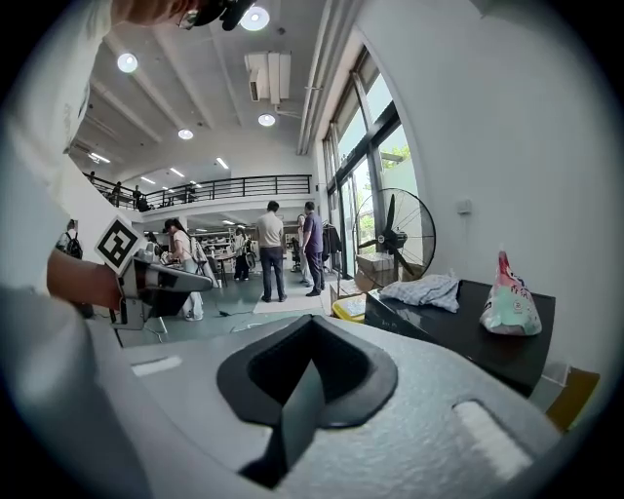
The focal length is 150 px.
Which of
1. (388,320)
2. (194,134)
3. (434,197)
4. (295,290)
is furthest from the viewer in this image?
(194,134)

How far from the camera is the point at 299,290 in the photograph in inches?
120.55

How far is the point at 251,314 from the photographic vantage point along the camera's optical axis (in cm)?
204.3

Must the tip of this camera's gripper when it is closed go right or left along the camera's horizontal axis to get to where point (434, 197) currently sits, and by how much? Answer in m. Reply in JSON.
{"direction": "right", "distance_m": 0.913}

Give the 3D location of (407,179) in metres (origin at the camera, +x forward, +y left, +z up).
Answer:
(1.444, -1.105, 0.751)

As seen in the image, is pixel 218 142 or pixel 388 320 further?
pixel 218 142

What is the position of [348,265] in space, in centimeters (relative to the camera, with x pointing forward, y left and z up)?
(349.9, -90.6, -50.7)

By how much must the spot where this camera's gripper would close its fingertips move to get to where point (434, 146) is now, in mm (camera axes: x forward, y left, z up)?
(656, -901, 767)

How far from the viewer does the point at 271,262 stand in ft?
8.052

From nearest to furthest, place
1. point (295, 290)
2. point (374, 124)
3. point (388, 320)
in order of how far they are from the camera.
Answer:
point (388, 320) < point (374, 124) < point (295, 290)

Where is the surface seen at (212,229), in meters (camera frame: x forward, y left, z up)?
(4.993, 3.791, 0.583)

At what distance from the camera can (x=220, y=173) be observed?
426.1 centimetres

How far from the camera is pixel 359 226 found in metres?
2.775

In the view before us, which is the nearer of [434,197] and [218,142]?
[434,197]

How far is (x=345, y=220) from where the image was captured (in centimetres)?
340.3

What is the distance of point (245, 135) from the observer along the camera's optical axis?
159.68 inches

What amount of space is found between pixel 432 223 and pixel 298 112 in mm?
4841

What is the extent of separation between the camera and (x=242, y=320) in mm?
1851

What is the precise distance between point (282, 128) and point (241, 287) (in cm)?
525.1

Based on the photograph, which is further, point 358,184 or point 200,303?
point 358,184

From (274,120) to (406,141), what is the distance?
400.4 cm

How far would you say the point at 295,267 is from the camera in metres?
4.848

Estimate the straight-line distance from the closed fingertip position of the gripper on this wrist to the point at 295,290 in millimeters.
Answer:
3094

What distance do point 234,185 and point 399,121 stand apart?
16.339 ft

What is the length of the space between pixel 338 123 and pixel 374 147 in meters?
2.174

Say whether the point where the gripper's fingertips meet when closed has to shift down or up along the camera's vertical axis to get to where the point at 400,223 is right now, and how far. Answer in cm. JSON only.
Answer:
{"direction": "up", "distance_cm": 21.0}

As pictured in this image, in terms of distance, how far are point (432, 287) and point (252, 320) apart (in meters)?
2.128
